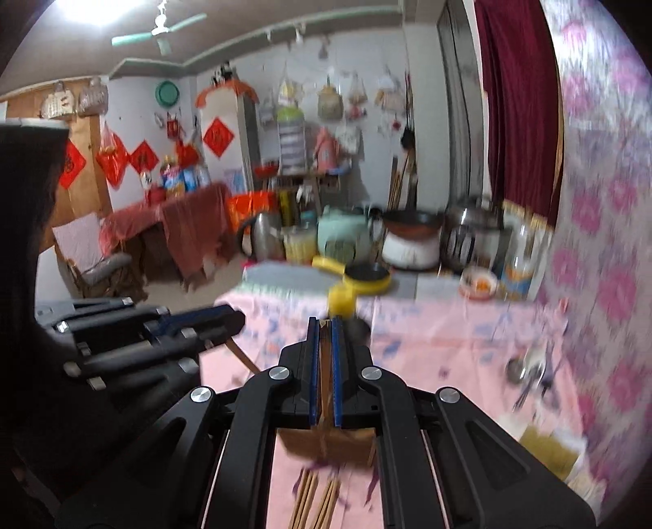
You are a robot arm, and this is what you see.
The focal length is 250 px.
depth to the pink tablecloth seen at (448, 337): 20.9 inches.
the spot at pixel (372, 278) distance from viewpoint: 30.1 inches.
the wooden utensil holder seen at (326, 441)-the spot at pixel (294, 385) closer to camera: The spot at pixel (294, 385).
line length the spot at pixel (183, 210) to the wooden utensil holder seen at (326, 441): 71.0 inches.
depth to the spot at pixel (191, 267): 69.9 inches.
